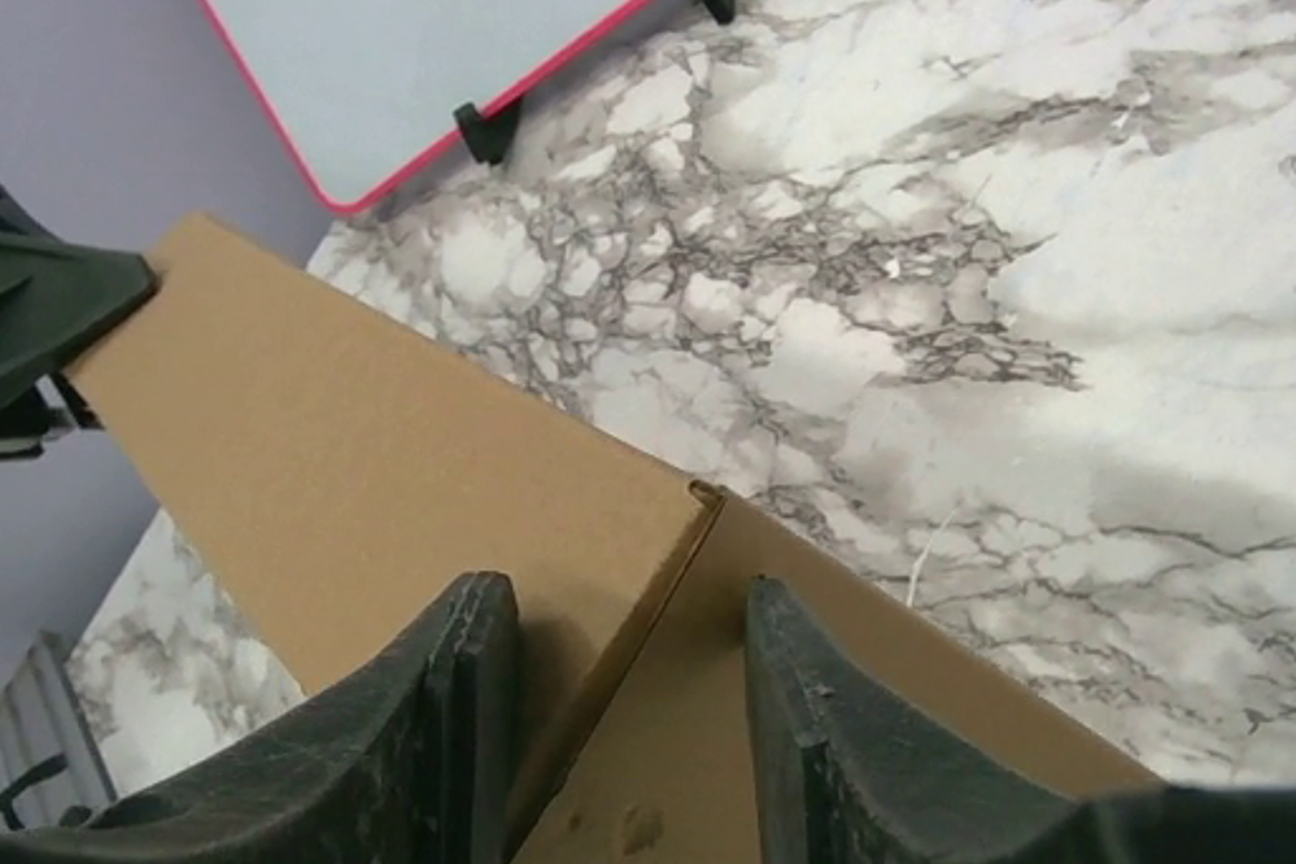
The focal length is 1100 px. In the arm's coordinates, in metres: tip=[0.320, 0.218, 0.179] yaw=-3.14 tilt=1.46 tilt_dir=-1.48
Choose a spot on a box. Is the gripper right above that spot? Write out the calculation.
Box: pixel (362, 473)
Spot straight below the gripper: (632, 600)
Offset right in the image ≈ -0.058 m
Offset up in the image ≈ 0.039 m
Image right, in the arm's axes = (cos(yaw), sin(yaw)) = (cos(-3.14), sin(-3.14)) = (-1.000, -0.002)
Image up, in the arm's axes = (-sin(yaw), cos(yaw)) = (0.002, -1.000)
Move = offset right × image right + offset up × image up = -0.058 × (-1.000, -0.002) + 0.039 × (0.002, -1.000) = (0.058, -0.039) m
Goal = tip + move = (0.320, 0.218) + (0.058, -0.039) = (0.378, 0.179) m
Length of the move = √(0.058² + (-0.039)²) = 0.070 m
Lined up (within 0.02 m)? 0.070 ≥ 0.02, so no
